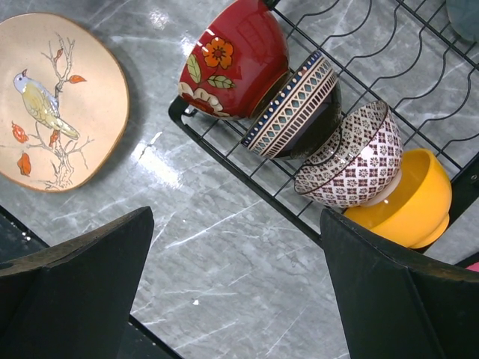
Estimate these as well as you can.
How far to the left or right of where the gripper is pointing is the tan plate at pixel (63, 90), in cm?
21.7 cm to the left

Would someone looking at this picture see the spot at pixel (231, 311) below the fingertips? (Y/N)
Y

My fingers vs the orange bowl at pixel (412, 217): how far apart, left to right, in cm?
14.4 cm to the right

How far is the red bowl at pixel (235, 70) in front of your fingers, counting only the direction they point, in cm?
About 13.6 cm

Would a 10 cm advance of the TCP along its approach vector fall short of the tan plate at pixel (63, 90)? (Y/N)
Y

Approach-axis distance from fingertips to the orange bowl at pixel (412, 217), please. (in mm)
About 51 mm

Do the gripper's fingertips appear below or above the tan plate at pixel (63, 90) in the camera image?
Below

